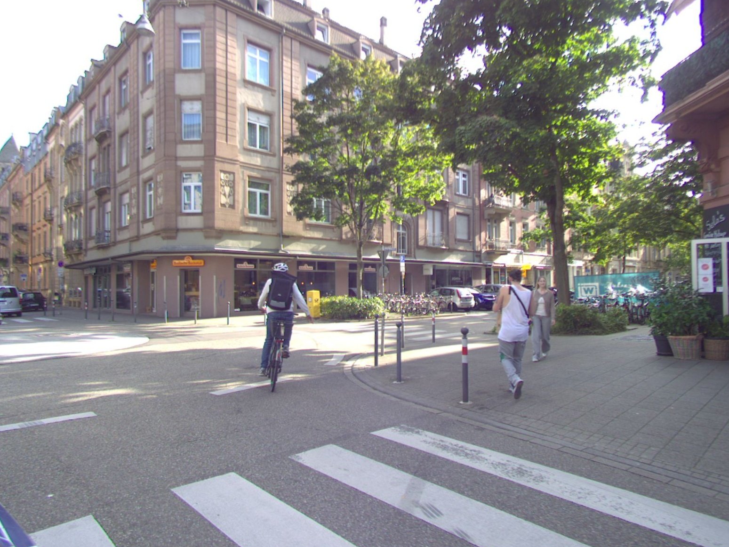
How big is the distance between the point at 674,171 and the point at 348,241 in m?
22.8

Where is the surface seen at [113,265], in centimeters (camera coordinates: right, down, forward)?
(-1562, -47, 2909)

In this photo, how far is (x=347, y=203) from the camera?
931 inches

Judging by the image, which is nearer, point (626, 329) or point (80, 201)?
point (626, 329)

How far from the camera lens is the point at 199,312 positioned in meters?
22.8

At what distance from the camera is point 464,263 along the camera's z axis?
35.4 m

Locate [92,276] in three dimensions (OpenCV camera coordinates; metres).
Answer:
(-18.99, 0.19, 32.64)

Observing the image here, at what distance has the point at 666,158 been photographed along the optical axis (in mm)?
32506

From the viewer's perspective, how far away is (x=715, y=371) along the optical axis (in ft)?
22.8

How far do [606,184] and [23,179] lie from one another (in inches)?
2435

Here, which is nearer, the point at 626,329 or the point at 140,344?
the point at 140,344

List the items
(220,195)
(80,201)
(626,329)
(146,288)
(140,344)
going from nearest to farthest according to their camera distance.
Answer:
(140,344)
(626,329)
(220,195)
(146,288)
(80,201)

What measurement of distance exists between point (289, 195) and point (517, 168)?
13704 millimetres

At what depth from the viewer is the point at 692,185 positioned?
102 ft

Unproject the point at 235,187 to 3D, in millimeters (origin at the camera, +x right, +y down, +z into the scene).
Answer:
(-6571, -4249, 23912)

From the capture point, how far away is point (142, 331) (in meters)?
16.4

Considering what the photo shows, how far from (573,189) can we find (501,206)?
23.2 m

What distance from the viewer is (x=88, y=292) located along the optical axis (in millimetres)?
34031

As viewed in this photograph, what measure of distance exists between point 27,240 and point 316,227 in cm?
4115

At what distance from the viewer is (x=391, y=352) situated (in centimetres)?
1100

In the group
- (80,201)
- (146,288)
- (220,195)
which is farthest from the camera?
(80,201)

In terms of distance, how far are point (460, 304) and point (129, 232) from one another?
19.6 metres
